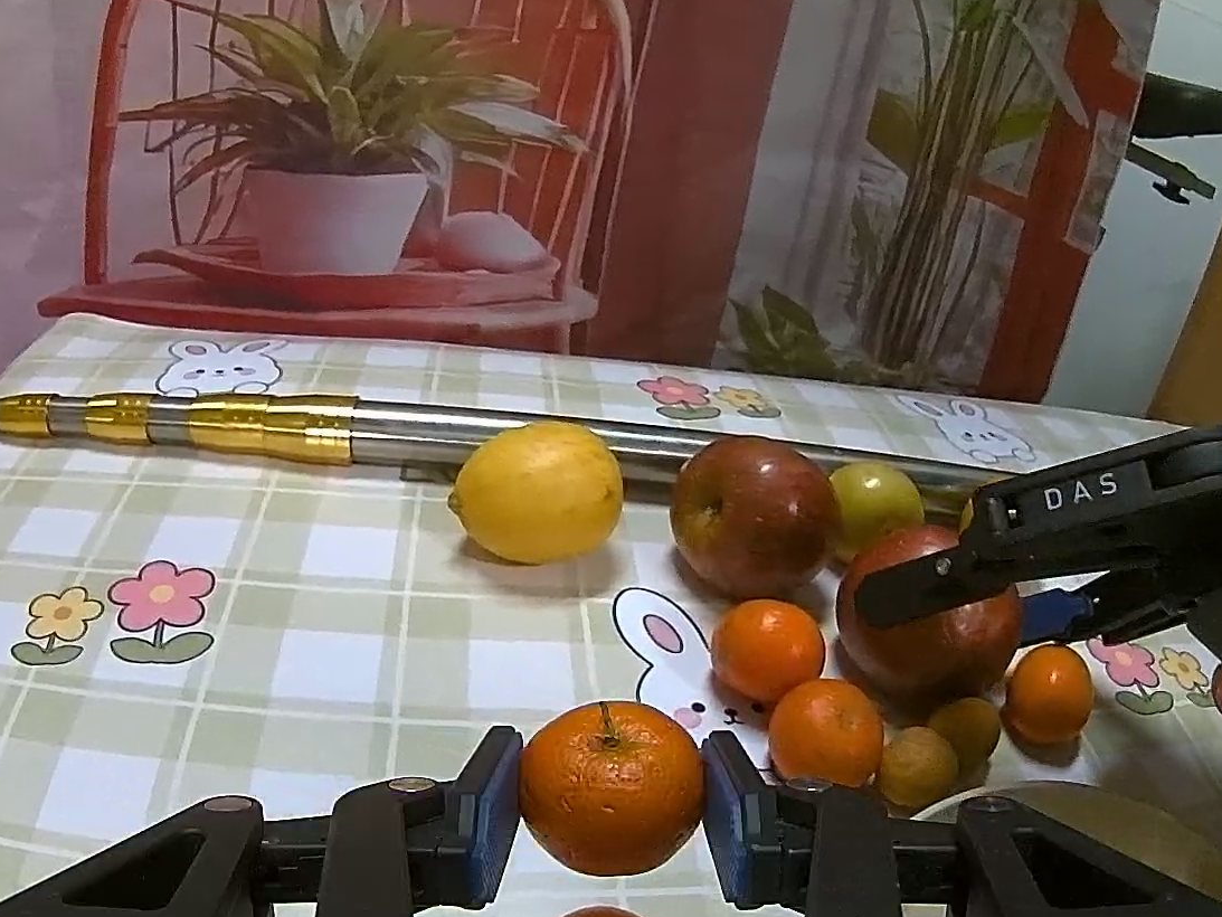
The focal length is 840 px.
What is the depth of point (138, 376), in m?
0.40
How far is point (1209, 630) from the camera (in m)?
0.20
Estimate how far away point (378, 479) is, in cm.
35.6
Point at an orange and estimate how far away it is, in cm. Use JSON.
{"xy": [768, 649], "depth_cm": 26.6}
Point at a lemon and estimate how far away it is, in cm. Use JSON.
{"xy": [539, 492], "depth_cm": 29.6}
